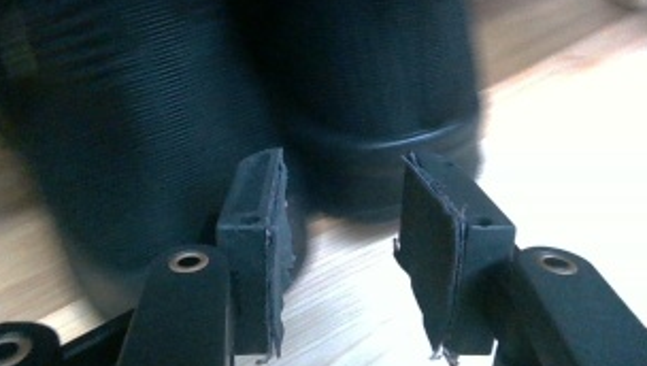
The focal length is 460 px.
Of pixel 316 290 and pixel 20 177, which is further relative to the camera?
pixel 20 177

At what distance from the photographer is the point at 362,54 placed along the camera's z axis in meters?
0.160

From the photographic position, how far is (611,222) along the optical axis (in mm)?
205

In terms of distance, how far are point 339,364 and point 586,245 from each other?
0.116 m

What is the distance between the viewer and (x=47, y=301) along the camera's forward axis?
16.4cm

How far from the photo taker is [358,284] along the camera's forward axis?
180 mm

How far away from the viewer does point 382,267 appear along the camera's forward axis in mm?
185

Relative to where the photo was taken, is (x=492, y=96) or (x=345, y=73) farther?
(x=492, y=96)

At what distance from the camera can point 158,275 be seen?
6.5cm

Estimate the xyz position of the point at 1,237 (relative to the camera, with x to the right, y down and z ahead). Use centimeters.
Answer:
(-13.0, 2.2, 18.0)

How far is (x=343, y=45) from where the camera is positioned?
0.522 feet

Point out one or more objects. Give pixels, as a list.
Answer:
- black shoes (203,79)

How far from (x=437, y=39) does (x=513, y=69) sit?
0.124 metres

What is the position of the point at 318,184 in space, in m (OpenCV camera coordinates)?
(-0.002, 0.000, 0.184)

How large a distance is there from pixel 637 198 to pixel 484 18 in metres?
0.149

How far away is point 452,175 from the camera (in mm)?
91

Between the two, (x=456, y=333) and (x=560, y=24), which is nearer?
(x=456, y=333)

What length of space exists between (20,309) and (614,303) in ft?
0.591
